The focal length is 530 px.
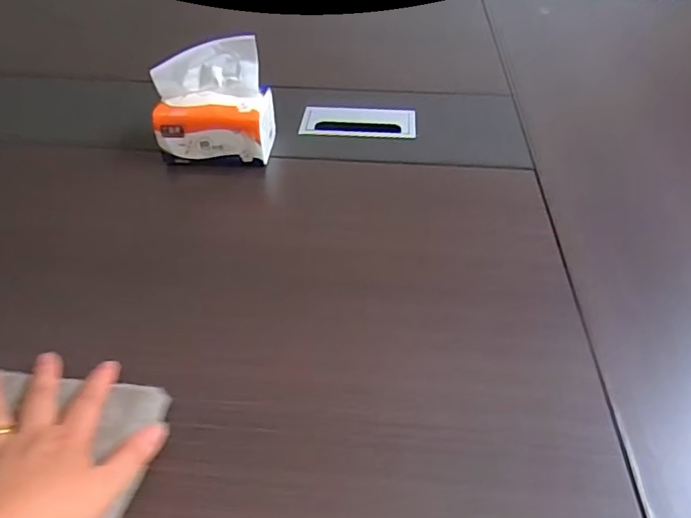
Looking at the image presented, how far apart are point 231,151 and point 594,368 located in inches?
17.94

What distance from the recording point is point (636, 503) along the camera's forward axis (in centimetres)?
36.0

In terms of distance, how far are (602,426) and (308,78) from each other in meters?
0.988

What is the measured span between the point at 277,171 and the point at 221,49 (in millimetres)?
164

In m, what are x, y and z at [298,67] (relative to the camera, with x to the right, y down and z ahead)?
(-0.103, -0.423, 1.175)

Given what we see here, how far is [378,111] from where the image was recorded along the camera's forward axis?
2.492 ft

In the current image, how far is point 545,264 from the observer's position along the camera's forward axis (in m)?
0.532

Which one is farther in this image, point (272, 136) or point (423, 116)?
point (423, 116)

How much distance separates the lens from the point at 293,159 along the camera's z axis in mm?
724

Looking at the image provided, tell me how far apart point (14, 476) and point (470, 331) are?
36.5cm

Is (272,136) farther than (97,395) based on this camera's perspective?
Yes

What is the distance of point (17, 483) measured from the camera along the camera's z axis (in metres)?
0.317

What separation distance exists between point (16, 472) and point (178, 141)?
0.412m

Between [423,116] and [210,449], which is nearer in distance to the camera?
[210,449]

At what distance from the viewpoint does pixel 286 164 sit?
715 millimetres

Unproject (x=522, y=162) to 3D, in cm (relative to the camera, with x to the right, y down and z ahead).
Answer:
(22.4, -12.2, 67.5)

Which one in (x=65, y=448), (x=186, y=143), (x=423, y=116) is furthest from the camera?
(x=423, y=116)

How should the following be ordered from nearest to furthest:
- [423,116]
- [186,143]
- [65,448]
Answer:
[65,448], [186,143], [423,116]

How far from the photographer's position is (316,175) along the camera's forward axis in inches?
27.64

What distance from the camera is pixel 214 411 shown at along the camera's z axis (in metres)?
0.414

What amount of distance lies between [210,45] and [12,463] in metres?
0.469

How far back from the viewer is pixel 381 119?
2.441ft

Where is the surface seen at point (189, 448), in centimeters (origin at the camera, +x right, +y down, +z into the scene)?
(-11.4, 13.7, 38.8)
